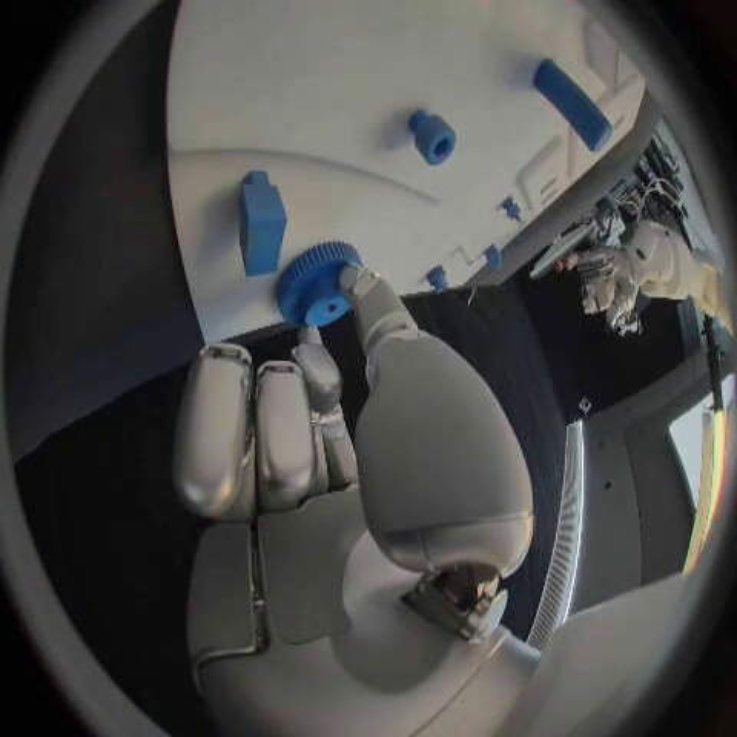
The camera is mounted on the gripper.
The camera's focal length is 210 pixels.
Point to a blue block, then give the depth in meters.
(261, 223), 0.05 m
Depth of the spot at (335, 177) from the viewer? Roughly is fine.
0.07 m.
